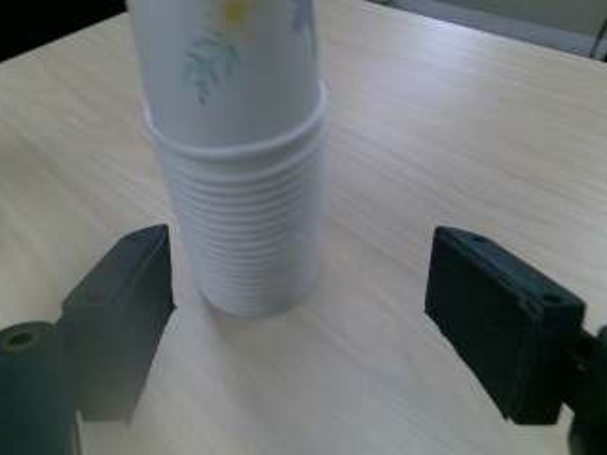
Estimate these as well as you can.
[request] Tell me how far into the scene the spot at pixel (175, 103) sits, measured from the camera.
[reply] It's roughly 13.4 cm from the lens.
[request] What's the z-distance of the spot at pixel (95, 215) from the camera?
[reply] The depth is 26.9 cm.
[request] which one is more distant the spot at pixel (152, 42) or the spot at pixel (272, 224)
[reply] The spot at pixel (272, 224) lies farther out.
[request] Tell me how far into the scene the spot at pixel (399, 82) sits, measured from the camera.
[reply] Close to 37.7 cm.
